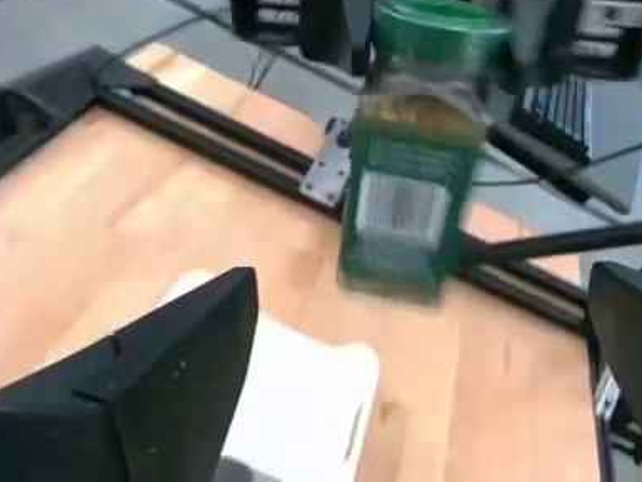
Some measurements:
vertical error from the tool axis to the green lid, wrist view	Up by 44 millimeters
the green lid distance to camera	159 millimeters
